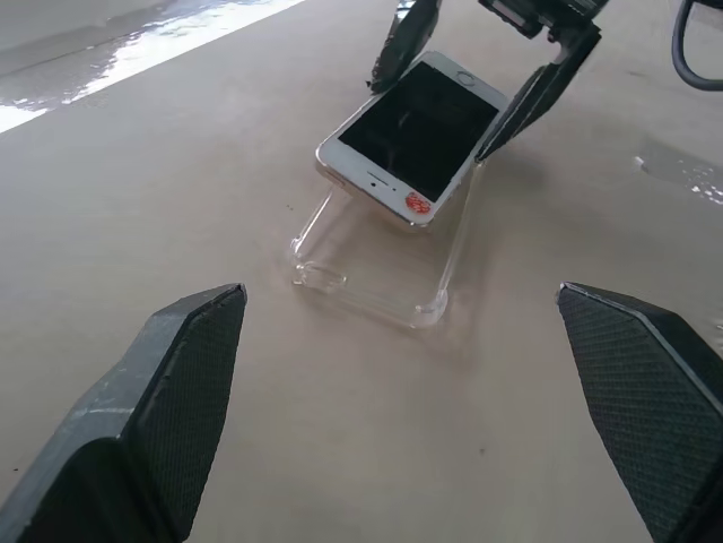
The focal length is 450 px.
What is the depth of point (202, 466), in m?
0.076
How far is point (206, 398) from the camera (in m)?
0.076
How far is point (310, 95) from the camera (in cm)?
25.8
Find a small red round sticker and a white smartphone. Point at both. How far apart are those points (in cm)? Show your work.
Small red round sticker: pixel (418, 204), depth ≈ 18.4 cm
White smartphone: pixel (402, 153), depth ≈ 19.9 cm
Offset across the image ≈ 2.5 cm
Depth offset = 19.9 − 18.4 = 1.5 cm
Straight-line distance = √(offset across the image² + depth offset²) = √(2.5² + 1.5²) = 2.9 cm
